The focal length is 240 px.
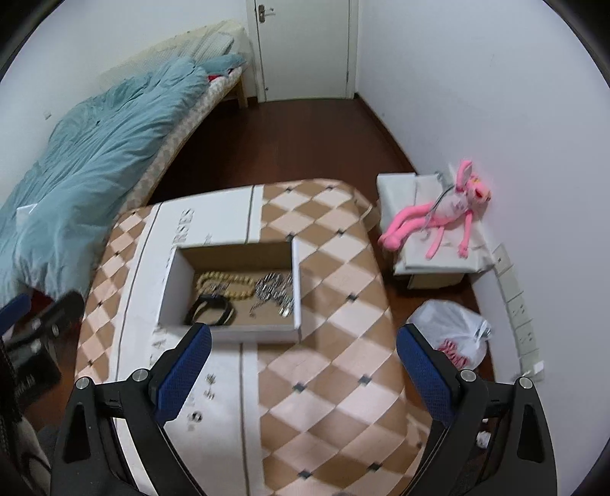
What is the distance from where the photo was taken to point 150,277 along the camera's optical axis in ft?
1.163

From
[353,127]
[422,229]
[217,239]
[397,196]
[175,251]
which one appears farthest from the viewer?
[353,127]

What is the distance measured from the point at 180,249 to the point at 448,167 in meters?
0.920

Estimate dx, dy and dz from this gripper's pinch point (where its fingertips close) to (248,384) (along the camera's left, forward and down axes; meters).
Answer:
(0.071, 0.136, 0.123)

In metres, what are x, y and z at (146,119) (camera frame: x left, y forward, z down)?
(0.522, 0.549, -0.468)

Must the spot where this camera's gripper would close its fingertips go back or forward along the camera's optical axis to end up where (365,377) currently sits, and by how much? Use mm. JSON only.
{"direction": "forward", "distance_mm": 133}

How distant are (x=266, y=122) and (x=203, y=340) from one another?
1.854 metres

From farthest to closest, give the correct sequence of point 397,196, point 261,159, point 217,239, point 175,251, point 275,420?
point 261,159
point 397,196
point 217,239
point 175,251
point 275,420

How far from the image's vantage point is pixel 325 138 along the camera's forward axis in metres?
1.402

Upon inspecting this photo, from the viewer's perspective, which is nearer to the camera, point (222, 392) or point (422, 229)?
point (222, 392)

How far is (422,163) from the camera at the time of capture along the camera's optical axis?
98.3 cm

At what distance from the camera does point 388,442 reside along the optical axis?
0.669 ft

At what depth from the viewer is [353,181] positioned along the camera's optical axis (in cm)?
115.3

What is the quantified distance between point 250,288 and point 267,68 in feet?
7.052

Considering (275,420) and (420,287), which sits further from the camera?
(420,287)

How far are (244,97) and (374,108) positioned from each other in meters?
1.150

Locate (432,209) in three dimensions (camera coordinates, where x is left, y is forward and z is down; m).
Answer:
(-0.428, 0.684, -0.165)

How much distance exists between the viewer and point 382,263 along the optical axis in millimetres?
854

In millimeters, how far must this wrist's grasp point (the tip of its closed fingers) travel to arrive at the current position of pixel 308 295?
204

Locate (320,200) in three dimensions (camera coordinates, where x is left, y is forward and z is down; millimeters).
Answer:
(-33, 437, -113)

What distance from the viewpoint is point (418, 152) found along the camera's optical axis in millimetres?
997

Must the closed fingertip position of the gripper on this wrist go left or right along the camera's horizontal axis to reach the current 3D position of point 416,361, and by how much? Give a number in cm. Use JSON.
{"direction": "right", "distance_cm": 4.6}

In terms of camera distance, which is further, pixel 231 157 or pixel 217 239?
pixel 231 157

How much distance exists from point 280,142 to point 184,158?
2.202 feet

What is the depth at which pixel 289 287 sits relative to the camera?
13.24 inches

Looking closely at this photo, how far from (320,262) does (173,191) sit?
118.5 centimetres

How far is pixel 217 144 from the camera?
142.5 centimetres
